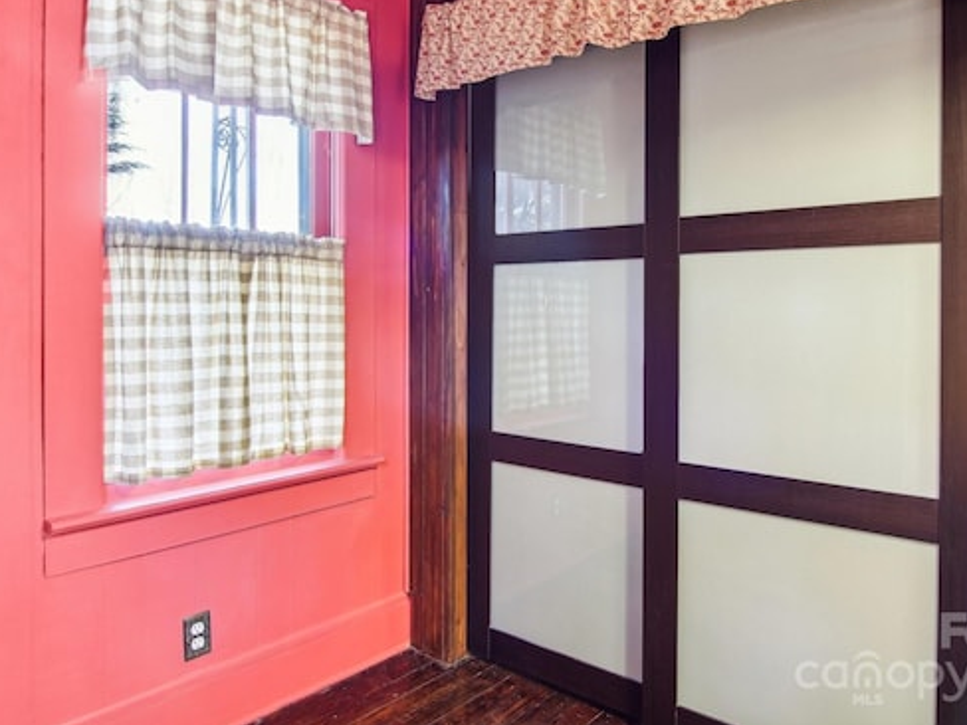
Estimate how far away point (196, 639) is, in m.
2.012
